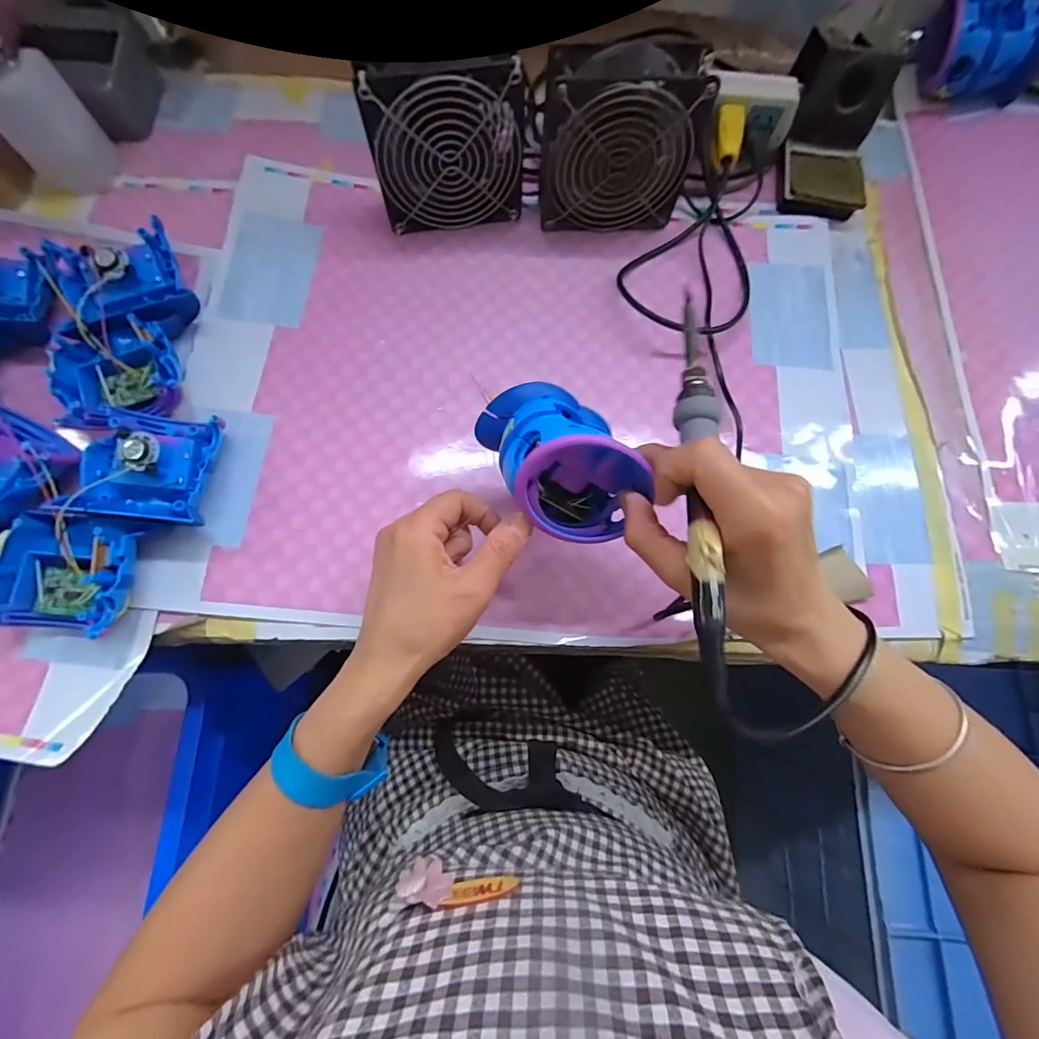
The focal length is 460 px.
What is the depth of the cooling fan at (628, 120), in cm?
36.8
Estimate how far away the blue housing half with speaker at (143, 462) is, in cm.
32.9
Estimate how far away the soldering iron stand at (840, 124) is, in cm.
41.7
